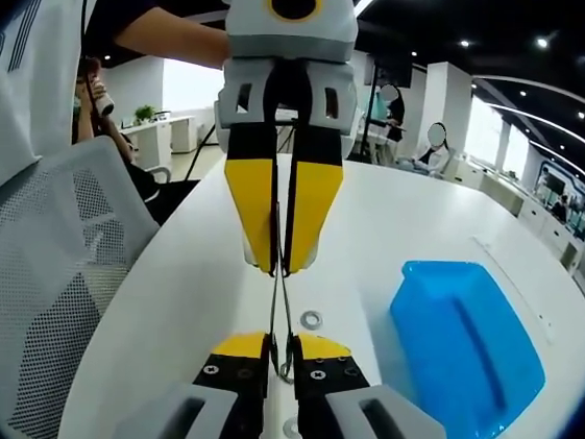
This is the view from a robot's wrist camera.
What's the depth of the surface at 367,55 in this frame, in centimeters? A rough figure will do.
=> Approximately 158 cm.
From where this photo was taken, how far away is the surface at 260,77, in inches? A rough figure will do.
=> Approximately 4 in.
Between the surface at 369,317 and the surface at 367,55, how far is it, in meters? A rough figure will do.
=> Approximately 2.26 m.
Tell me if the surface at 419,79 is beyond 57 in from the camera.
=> Yes.
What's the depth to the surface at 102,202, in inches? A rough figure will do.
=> Approximately 8 in.
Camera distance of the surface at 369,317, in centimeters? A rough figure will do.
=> Approximately 18 cm.
